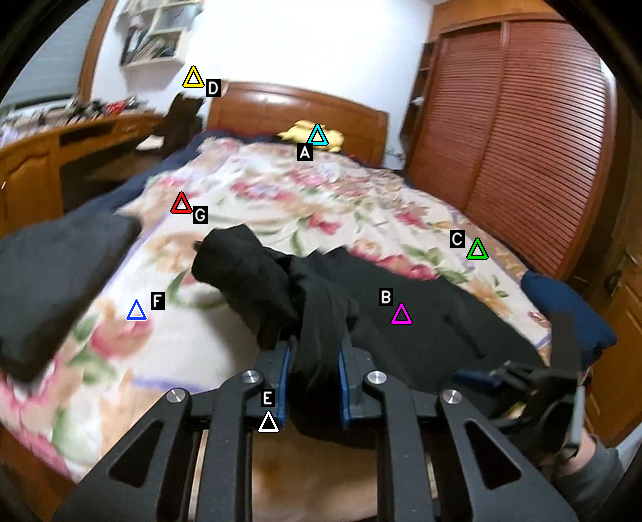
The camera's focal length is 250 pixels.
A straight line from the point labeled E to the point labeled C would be 84 centimetres long.
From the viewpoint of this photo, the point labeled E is 6 centimetres away.
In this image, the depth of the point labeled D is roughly 125 centimetres.
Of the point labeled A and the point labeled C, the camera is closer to the point labeled C.
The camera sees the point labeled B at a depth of 30 centimetres.
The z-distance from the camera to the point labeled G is 51 centimetres.
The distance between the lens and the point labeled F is 24 centimetres.
